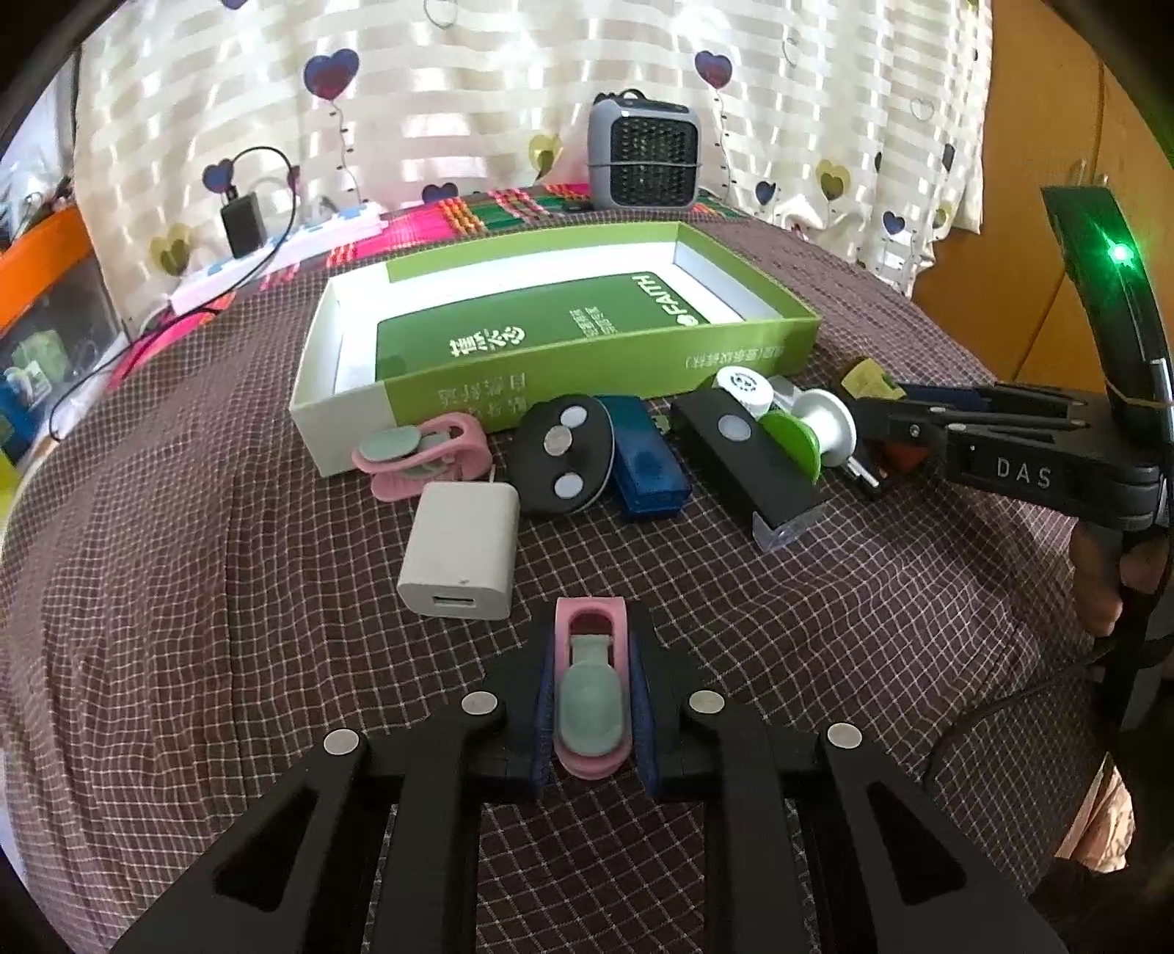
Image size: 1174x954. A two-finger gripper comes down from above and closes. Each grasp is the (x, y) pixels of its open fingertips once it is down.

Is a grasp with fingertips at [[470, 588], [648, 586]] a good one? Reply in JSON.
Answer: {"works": false, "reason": "finger_hits_object"}

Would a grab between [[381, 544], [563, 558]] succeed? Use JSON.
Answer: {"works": true}

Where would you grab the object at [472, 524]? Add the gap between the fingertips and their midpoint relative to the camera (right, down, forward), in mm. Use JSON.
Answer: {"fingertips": [[388, 553], [550, 559]], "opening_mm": 54, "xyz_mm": [-38, 18, 138]}

